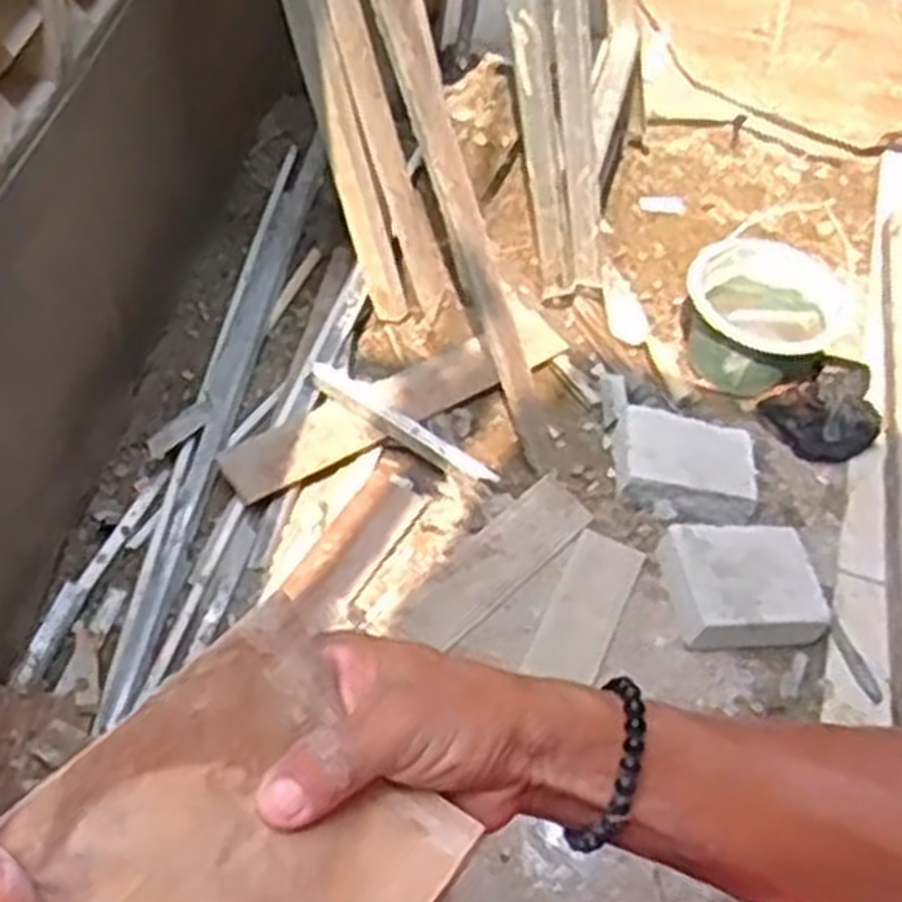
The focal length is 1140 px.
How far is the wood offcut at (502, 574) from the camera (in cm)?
165.0
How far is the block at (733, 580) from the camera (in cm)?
162.2
